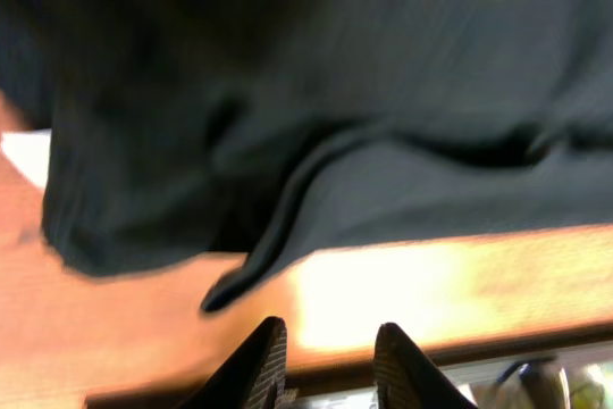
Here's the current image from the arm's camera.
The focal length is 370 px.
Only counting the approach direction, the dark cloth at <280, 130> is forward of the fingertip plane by 8 centimeters.
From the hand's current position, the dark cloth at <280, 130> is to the left.
